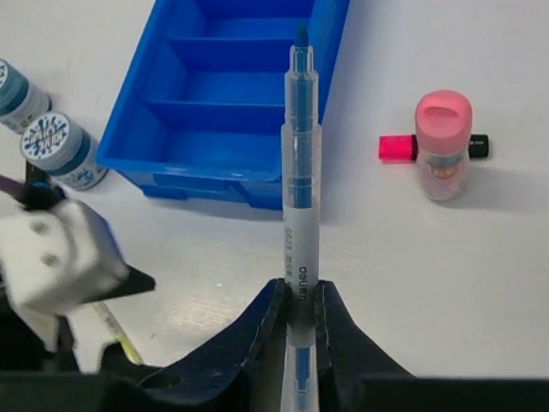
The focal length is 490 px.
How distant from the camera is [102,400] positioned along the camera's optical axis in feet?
0.109

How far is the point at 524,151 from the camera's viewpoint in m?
0.444

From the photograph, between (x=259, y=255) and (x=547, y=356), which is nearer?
(x=547, y=356)

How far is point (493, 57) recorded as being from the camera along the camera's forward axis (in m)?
0.495

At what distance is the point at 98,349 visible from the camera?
0.501 m

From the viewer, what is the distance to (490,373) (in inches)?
14.90

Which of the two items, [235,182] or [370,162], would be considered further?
[370,162]

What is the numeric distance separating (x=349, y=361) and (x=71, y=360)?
235 millimetres

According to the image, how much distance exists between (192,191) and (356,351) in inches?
17.38

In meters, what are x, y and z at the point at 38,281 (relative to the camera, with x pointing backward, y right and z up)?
(-0.226, -0.105, -0.034)

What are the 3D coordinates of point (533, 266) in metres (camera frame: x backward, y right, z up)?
(-0.401, 0.226, -0.053)

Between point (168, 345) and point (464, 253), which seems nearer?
point (464, 253)

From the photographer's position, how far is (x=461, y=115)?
0.340 meters

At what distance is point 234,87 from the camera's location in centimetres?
58.0

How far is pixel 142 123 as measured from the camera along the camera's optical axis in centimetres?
53.6

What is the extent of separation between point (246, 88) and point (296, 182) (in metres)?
0.467

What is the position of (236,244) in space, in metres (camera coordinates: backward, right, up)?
(-0.500, -0.038, -0.039)

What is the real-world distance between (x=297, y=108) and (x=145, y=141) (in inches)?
17.70

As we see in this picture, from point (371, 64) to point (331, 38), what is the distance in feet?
0.170

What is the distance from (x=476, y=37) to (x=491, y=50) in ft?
0.077

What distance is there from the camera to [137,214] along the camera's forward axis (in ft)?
1.815

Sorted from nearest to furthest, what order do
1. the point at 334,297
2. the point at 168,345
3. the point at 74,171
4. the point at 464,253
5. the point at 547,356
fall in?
the point at 334,297 < the point at 547,356 < the point at 464,253 < the point at 168,345 < the point at 74,171

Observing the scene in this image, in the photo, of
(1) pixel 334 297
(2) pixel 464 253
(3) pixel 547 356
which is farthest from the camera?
(2) pixel 464 253
